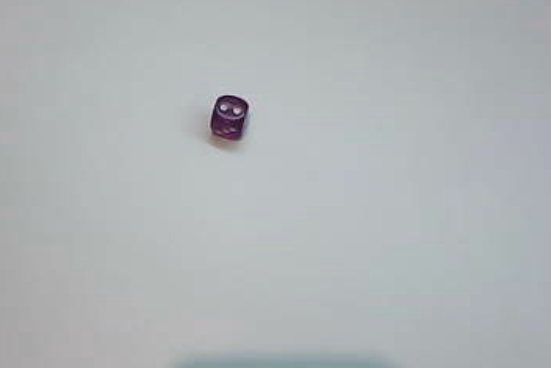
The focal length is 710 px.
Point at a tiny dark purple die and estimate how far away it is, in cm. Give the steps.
Pixel: (230, 116)
Endpoints: (223, 140), (234, 96)
Apparent span = √((234 - 223)² + (140 - 96)²) = 45 px
Actual span ≈ 1.7 cm
Distance = focal length × actual span / apparent span = 710 × 1.7 / 45 = 26.8 cm
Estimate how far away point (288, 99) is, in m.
0.27
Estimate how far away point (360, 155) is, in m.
0.26
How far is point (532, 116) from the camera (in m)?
0.27
